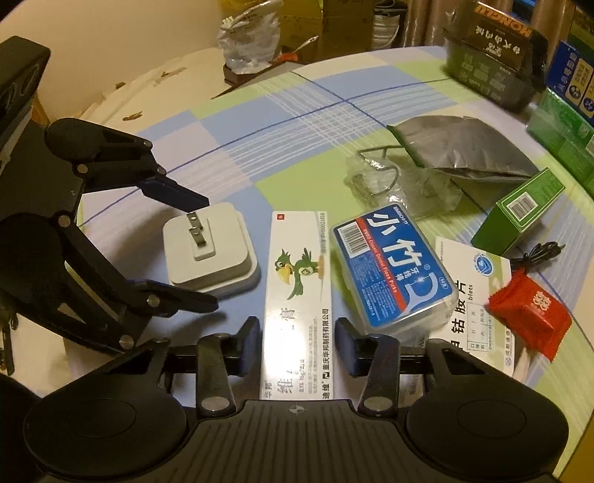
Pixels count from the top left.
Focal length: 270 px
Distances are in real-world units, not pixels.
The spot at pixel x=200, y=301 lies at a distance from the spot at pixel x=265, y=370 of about 54 millimetres.
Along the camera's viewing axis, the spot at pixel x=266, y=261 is 202 millimetres out.
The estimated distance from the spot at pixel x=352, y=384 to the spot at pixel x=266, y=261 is 104 millimetres.
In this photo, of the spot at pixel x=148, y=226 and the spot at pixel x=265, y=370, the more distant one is the spot at pixel x=148, y=226.
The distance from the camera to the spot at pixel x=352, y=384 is 152 millimetres.
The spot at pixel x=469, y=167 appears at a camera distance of 185 millimetres.
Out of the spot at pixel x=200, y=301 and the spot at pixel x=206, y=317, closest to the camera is the spot at pixel x=200, y=301.
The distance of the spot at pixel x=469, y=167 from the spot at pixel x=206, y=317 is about 229 millimetres.
